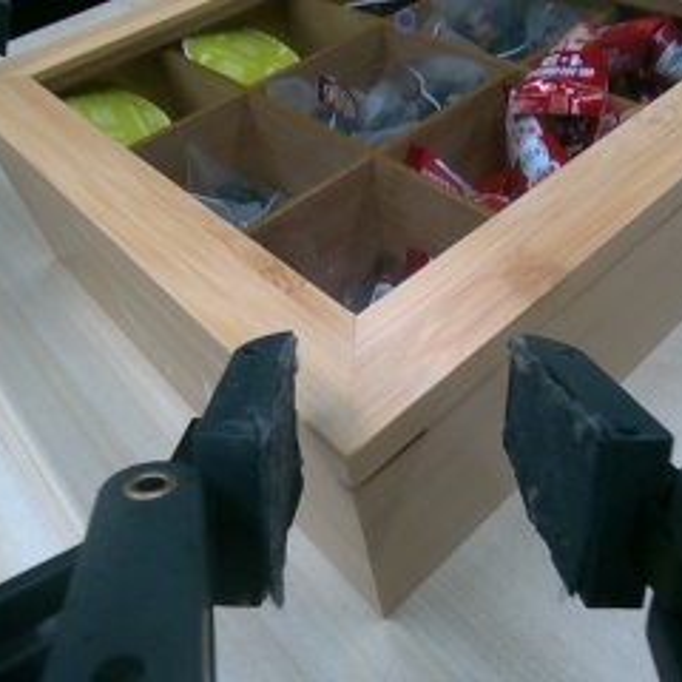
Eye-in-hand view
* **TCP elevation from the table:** 0.090 metres
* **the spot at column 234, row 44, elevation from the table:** 0.069 metres
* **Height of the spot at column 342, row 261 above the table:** 0.046 metres
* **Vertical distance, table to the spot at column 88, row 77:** 0.076 metres
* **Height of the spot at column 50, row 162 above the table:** 0.086 metres
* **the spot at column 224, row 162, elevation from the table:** 0.056 metres
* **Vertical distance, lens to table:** 0.179 metres
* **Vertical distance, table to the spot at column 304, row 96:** 0.075 metres
